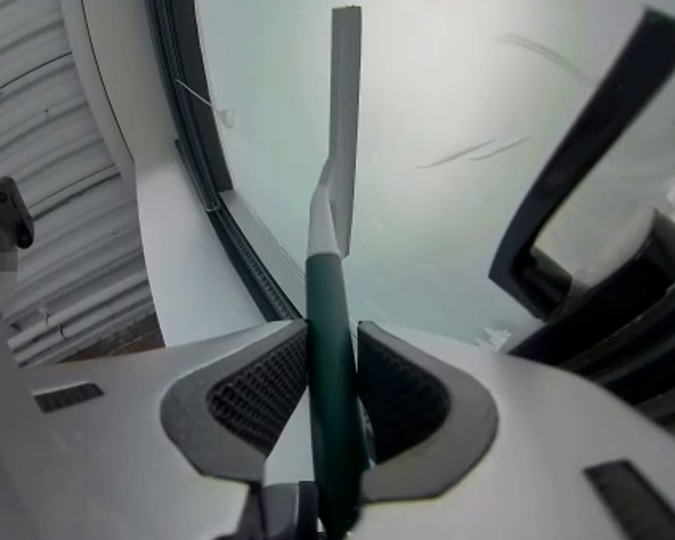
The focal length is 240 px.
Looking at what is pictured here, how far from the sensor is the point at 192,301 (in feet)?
1.962

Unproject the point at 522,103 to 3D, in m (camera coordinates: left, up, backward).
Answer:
(-0.098, 0.080, -0.086)

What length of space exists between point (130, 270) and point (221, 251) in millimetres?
1682

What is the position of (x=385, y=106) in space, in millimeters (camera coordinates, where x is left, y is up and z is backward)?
(-38, 124, -154)

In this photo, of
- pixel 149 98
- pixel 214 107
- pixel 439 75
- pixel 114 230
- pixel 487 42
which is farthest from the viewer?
pixel 114 230

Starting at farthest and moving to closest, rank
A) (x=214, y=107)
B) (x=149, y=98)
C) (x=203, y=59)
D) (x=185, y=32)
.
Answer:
1. (x=149, y=98)
2. (x=214, y=107)
3. (x=203, y=59)
4. (x=185, y=32)

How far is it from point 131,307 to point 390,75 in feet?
6.896

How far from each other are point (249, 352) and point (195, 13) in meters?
0.695

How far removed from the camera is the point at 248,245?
1.993 feet

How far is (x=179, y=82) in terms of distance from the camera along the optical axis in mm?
375

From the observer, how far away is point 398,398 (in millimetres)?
84

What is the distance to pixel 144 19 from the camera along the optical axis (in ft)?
1.674

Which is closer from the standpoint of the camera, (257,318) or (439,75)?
(439,75)

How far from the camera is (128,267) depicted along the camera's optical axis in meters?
1.647

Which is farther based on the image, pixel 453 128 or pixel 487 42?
pixel 453 128

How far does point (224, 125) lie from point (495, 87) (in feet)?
2.035

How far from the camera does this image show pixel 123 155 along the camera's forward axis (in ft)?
3.208

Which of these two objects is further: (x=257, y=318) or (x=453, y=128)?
(x=257, y=318)

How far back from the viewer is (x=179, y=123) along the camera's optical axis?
45.8 centimetres

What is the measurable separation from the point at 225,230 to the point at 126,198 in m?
1.329

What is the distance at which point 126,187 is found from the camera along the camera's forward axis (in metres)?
1.248

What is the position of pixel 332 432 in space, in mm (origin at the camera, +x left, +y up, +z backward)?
(2, -68, -97)

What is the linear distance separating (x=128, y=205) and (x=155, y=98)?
2.838ft
